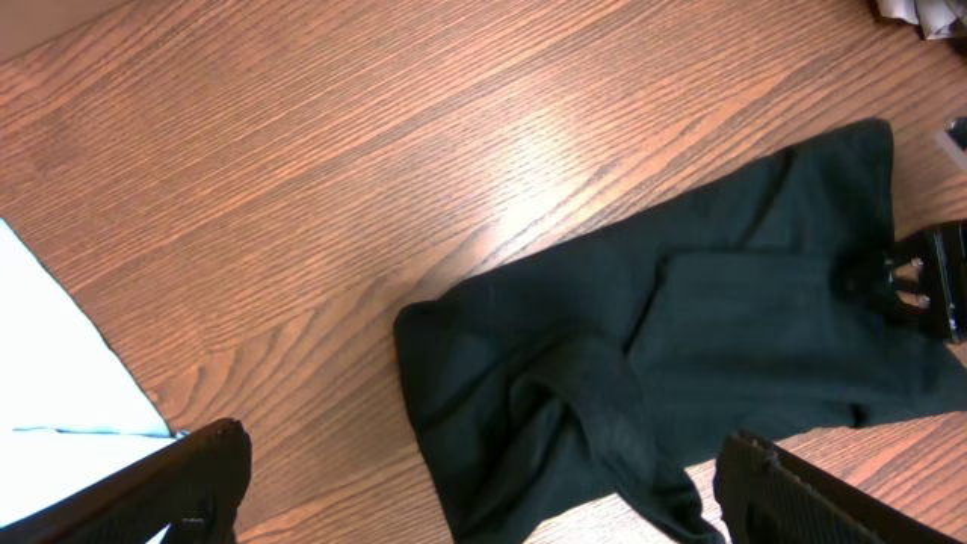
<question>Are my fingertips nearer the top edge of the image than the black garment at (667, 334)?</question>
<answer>no</answer>
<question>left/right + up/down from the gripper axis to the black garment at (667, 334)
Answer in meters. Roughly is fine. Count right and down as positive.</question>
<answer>(0.13, 0.12)</answer>
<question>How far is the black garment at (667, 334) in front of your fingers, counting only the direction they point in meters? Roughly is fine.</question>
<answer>0.22</answer>
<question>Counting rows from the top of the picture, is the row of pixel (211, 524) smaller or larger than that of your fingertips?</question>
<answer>larger</answer>
